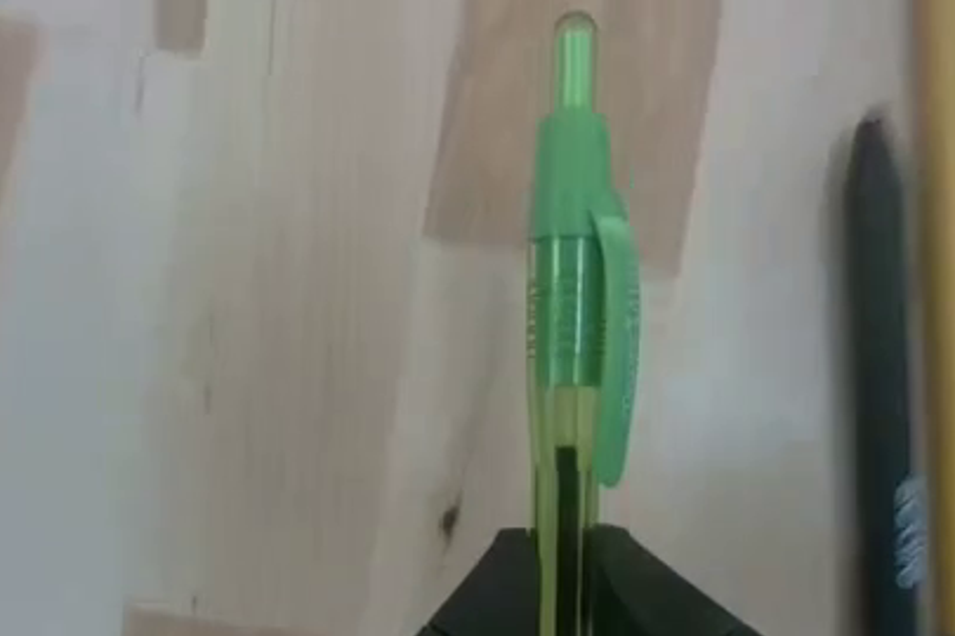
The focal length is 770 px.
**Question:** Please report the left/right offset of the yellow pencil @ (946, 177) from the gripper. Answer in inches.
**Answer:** It's 3 inches right.

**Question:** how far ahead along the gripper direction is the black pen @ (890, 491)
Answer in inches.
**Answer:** The black pen @ (890, 491): 1 inch.

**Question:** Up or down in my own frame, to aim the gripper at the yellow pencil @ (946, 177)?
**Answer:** You'd move up.

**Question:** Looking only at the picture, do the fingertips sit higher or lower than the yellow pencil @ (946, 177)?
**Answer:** The fingertips are lower in the picture.

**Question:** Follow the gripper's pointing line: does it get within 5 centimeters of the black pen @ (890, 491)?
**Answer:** No

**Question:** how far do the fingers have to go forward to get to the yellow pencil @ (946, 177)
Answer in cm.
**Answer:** Something like 5 centimeters.

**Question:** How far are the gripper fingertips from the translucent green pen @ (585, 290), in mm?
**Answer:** 39 millimeters from the fingertips.

